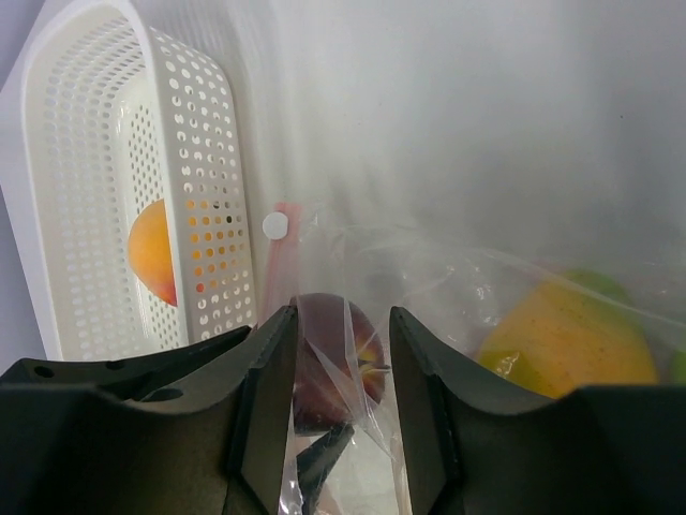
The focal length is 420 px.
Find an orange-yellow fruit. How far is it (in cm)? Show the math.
Location: (148, 236)
Edges: (144, 209), (154, 294)
Size in pixels = sqrt((154 - 144)^2 + (294 - 209)^2) = 86 px
True size ≈ 6.3 cm
Depth = focal length * true size / size in pixels = 420 * 6.3 / 86 = 30.8 cm
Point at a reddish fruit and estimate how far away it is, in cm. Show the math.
Location: (319, 408)
Edges: (338, 296), (341, 422)
Size in pixels = sqrt((341 - 338)^2 + (422 - 296)^2) = 126 px
True size ≈ 6.0 cm
Depth = focal length * true size / size in pixels = 420 * 6.0 / 126 = 20.0 cm
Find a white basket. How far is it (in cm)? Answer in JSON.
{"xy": [130, 128], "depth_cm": 43.3}
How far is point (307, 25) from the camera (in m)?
0.29
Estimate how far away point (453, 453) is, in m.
0.07
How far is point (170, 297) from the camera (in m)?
0.31
